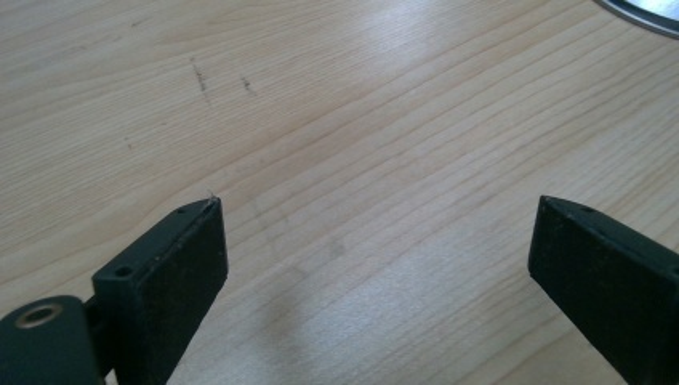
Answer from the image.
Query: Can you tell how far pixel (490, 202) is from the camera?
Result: 13.4 cm.
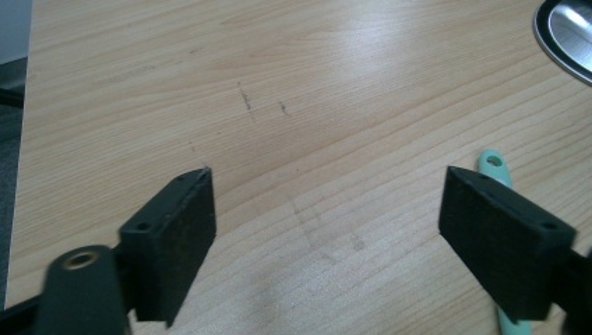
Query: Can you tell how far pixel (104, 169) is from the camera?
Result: 18.7 cm.
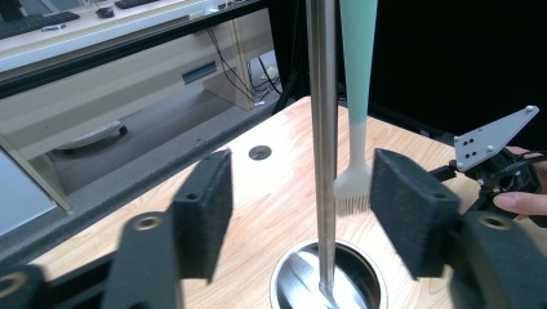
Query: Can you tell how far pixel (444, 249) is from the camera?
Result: 7.0 cm.
